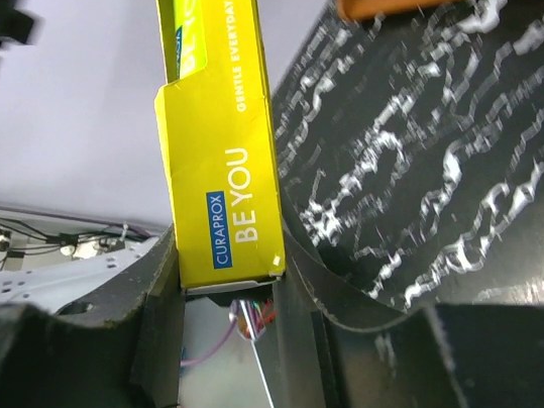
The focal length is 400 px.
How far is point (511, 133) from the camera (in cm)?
30.7
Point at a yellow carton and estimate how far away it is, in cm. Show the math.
Location: (214, 113)
Edges: (156, 115), (270, 104)
Size in the image = √((270 - 156)² + (115 - 104)²) = 115 px
Physical size ≈ 3.4 cm
Depth = focal length · physical size / size in the image = 400 · 3.4 / 115 = 11.8 cm
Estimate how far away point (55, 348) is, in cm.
4.5
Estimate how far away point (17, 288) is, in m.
0.404
